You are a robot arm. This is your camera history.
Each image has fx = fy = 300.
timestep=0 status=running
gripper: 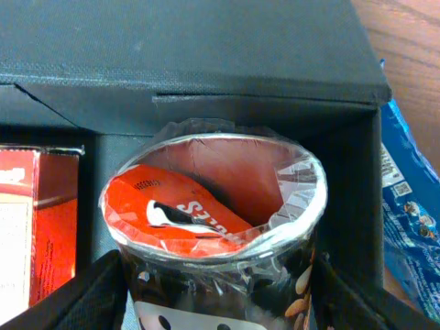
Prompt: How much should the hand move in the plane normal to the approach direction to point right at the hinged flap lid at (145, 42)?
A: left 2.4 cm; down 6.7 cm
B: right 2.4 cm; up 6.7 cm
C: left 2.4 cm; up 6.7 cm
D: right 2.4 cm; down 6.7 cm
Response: C

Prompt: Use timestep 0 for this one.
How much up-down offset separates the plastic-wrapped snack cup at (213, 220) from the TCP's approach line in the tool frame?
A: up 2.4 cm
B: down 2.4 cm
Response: A

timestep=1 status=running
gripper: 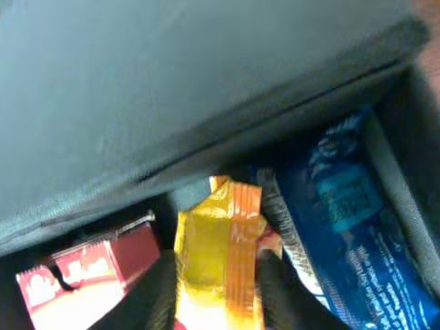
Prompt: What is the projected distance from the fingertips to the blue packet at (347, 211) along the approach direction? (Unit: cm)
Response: 1.1 cm.

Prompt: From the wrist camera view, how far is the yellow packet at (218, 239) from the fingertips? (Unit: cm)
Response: 1.2 cm.

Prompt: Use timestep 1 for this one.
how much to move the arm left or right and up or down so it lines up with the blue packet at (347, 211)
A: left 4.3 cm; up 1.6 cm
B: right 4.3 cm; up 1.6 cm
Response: B

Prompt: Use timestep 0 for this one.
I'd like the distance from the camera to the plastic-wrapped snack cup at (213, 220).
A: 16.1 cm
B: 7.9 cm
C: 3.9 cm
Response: B

